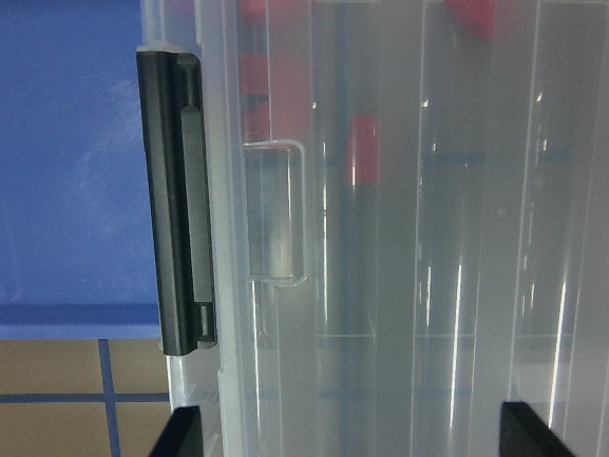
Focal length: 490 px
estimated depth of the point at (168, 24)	270 millimetres
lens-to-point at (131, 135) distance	443 millimetres
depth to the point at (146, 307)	473 millimetres
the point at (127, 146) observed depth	445 millimetres
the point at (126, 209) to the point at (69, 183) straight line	56 millimetres
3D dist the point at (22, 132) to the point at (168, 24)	252 millimetres
